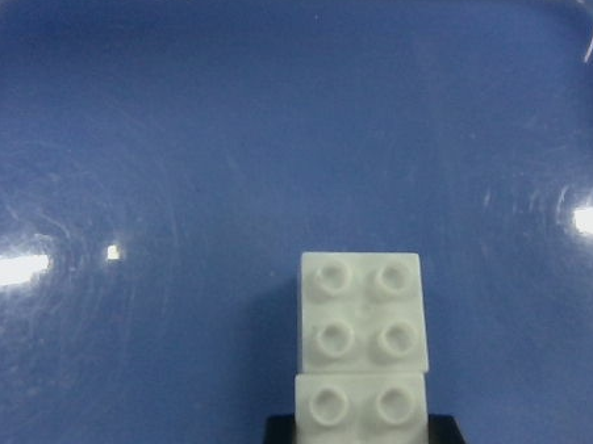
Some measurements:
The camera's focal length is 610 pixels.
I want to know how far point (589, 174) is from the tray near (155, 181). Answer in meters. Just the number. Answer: 0.140
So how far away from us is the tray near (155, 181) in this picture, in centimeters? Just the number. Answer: 19.1
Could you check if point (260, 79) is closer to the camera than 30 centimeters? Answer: Yes
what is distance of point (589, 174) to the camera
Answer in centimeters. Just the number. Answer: 19.9
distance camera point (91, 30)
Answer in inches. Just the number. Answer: 8.4
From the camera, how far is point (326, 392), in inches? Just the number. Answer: 5.7
